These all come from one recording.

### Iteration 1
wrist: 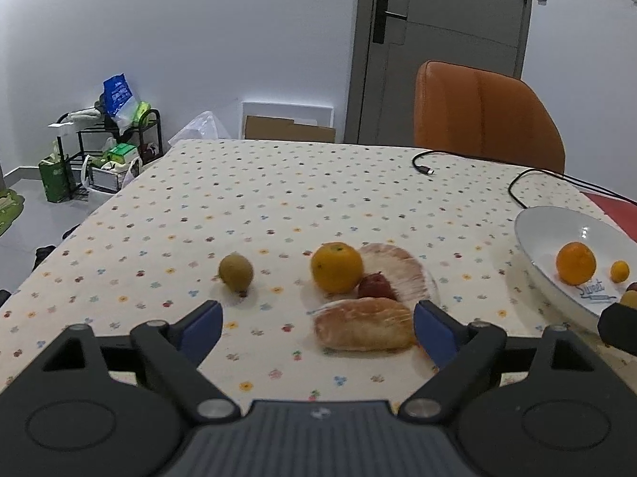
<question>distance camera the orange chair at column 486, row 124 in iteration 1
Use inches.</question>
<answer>28.5 inches</answer>

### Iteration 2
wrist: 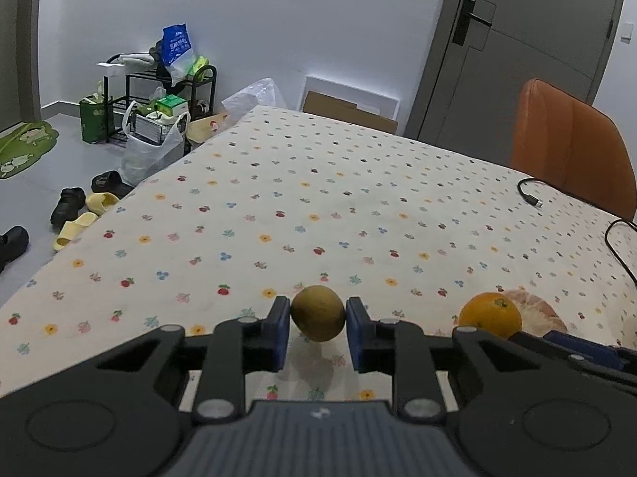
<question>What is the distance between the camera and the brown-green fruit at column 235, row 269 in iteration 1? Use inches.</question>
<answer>9.6 inches</answer>
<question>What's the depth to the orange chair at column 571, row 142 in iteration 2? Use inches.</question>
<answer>23.4 inches</answer>
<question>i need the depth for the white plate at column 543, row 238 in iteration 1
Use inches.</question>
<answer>12.5 inches</answer>
